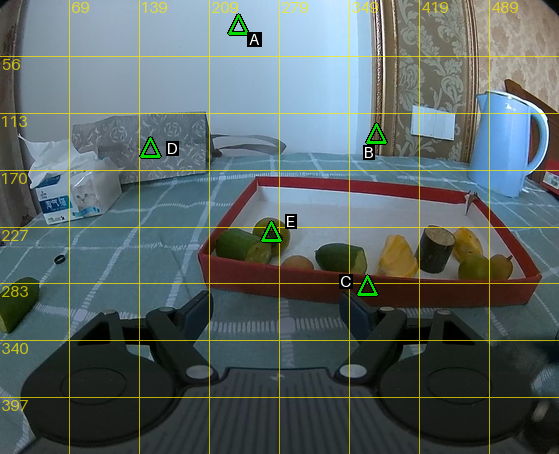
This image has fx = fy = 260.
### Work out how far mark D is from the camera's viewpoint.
Approx. 430 millimeters

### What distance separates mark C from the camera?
Approx. 179 millimeters

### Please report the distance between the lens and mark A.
Approx. 559 millimeters

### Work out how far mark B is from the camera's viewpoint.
Approx. 649 millimeters

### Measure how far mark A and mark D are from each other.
Approx. 465 millimeters

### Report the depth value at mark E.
Approx. 231 millimeters

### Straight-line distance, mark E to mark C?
Approx. 96 millimeters

